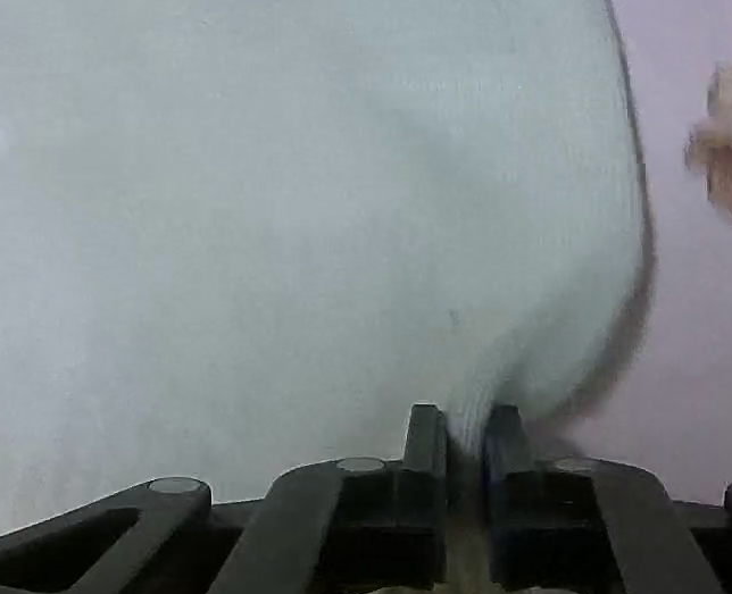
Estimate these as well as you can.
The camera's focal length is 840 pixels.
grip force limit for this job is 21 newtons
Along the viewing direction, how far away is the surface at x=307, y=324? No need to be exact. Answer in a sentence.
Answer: From the viewpoint of this photo, the surface at x=307, y=324 is 20 centimeters away.
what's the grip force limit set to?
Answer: the grip force limit is 21 newtons.
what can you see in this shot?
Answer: a big pale cloth, a dark gripper, a pinkish-purple surface and something tan at the right edge.
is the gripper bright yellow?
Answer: no, it's dark
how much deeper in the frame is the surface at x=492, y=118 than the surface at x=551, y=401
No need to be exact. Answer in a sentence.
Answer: The front-to-back separation from the surface at x=551, y=401 back to the surface at x=492, y=118 is 5 centimeters.
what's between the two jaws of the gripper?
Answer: a pinched bit of the pale fabric is between the jaws.
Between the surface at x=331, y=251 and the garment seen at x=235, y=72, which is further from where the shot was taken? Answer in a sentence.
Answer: Measured from the camera, the farther of the garment seen at x=235, y=72 and the surface at x=331, y=251 is the garment seen at x=235, y=72.
